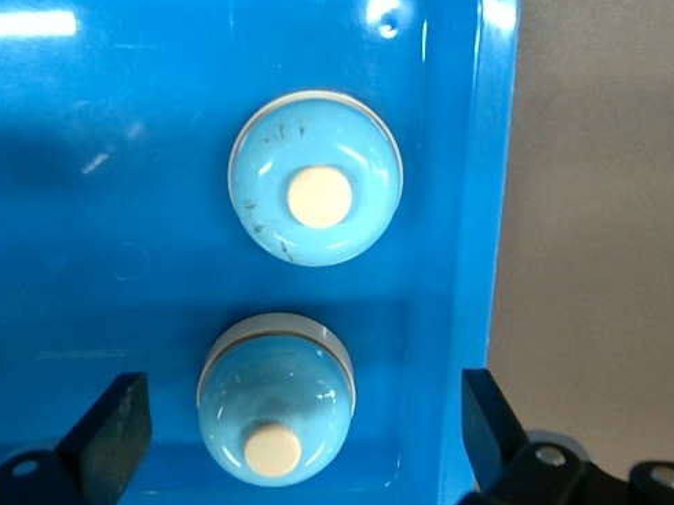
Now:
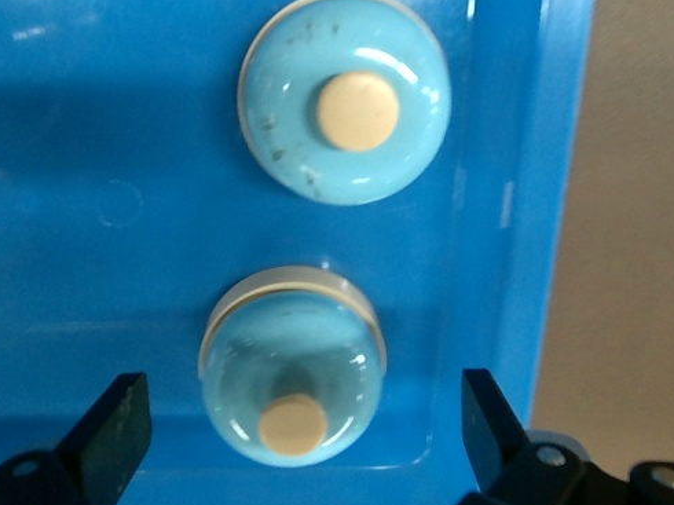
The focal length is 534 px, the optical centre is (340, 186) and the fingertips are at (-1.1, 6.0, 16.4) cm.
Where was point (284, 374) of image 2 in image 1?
[266, 407]
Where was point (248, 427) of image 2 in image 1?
[236, 452]
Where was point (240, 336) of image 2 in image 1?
[230, 374]
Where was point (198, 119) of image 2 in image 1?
[197, 192]
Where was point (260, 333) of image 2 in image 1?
[247, 372]
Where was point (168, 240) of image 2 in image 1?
[172, 291]
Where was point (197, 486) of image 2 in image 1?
[193, 504]
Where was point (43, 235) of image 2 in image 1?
[66, 288]
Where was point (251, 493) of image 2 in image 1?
out of view
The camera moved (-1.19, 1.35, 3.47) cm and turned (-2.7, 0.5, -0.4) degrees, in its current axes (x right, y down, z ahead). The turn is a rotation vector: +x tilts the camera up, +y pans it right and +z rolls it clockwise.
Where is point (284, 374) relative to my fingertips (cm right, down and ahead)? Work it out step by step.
In image 1: (266, 407)
Lens distortion: small
Corrected for the turn = (266, 407) rotated by (2.7, -0.5, 0.4) degrees = (261, 378)
Parallax in x = 261 - 284 = -23 px
Pixels from centre = 261 - 340 = -79 px
Depth = (focal length * move right - pixels from centre * move ahead) / parallax = (534 * (-1.19) - (-79) * 3.47) / (-23) = (-635.46 - (-274.13)) / (-23) = -361.33 / (-23) = 15.7 cm
Right of the camera = (x - centre x) * depth / focal length = (284 - 340) * 15.7 / 534 = -1.6 cm
Down from the camera = (y - centre y) * depth / focal length = (374 - 186) * 15.7 / 534 = 5.5 cm
Offset = (right, down, depth) - fingertips = (-1.6, 5.5, 15.7) - (-1.1, 6.0, 16.4) = (-0.5, -0.5, -0.7) cm
Is that point where the fingertips would close? yes
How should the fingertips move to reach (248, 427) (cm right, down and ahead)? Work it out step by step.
In image 1: (236, 452)
Lens distortion: small
Corrected for the turn = (236, 452) rotated by (2.7, -0.5, 0.4) degrees = (232, 421)
Parallax in x = 232 - 248 = -16 px
Pixels from centre = 232 - 340 = -108 px
Depth = (focal length * move right - pixels from centre * move ahead) / parallax = (534 * (-1.19) - (-108) * 3.47) / (-16) = (-635.46 - (-374.76)) / (-16) = -260.7 / (-16) = 16.3 cm
Right of the camera = (x - centre x) * depth / focal length = (248 - 340) * 16.3 / 534 = -2.8 cm
Down from the camera = (y - centre y) * depth / focal length = (427 - 186) * 16.3 / 534 = 7.4 cm
Offset = (right, down, depth) - fingertips = (-2.8, 7.4, 16.3) - (-1.1, 6.0, 16.4) = (-1.7, 1.4, -0.1) cm
Is that point where the fingertips would close? maybe
